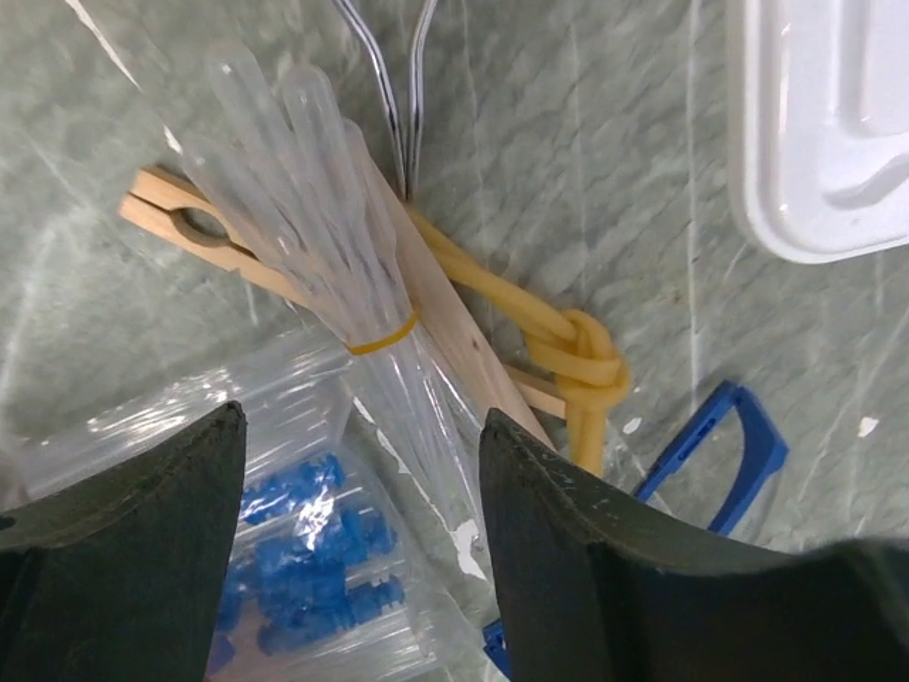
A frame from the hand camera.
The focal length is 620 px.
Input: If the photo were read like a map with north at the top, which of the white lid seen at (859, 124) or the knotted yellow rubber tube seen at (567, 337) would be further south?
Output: The knotted yellow rubber tube.
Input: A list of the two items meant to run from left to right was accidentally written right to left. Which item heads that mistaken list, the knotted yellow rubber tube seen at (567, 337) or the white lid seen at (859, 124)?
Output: The white lid.
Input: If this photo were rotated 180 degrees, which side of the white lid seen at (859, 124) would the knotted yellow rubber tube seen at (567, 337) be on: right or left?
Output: Right.
